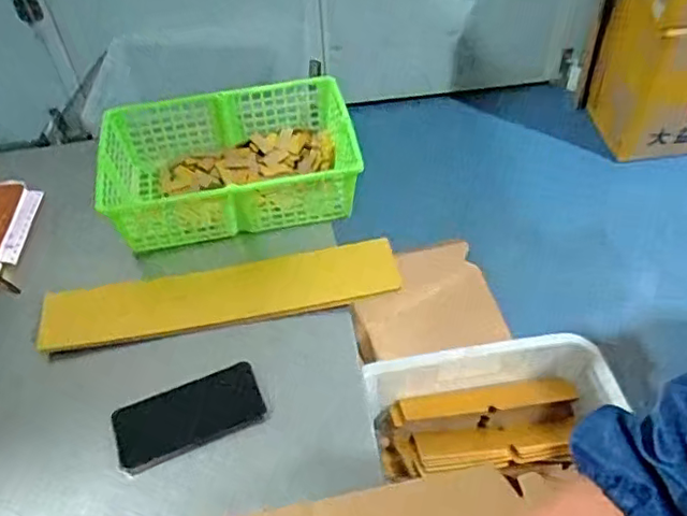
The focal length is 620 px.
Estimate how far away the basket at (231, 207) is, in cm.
86.4
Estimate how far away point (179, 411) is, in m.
0.660
